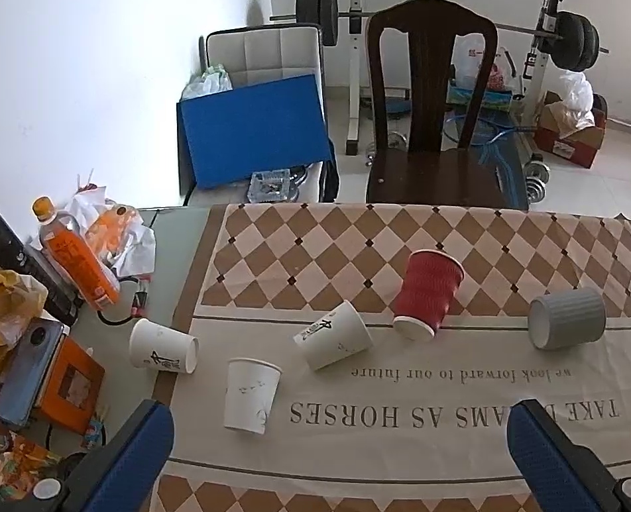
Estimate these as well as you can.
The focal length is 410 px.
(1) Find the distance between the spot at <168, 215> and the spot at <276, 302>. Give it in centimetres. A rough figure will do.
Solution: 32
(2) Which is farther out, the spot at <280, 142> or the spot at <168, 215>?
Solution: spot at <280, 142>
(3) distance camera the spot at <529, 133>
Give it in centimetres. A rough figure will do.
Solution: 205
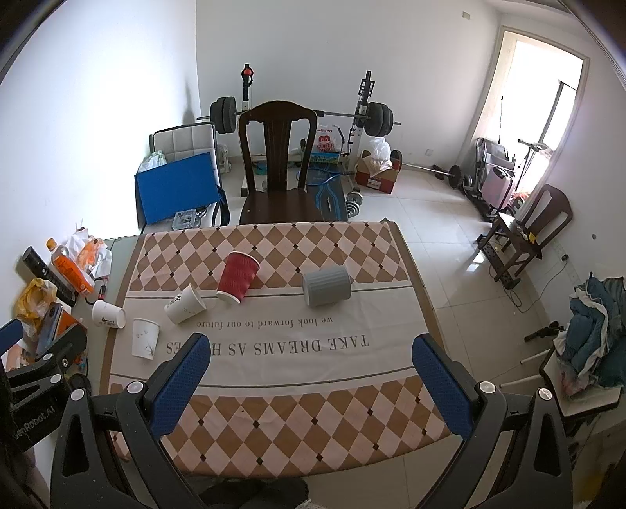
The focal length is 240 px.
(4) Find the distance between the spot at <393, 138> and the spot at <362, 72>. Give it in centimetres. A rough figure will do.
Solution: 86
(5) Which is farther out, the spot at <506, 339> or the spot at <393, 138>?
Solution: spot at <393, 138>
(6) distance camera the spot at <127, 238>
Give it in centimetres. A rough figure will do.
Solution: 68
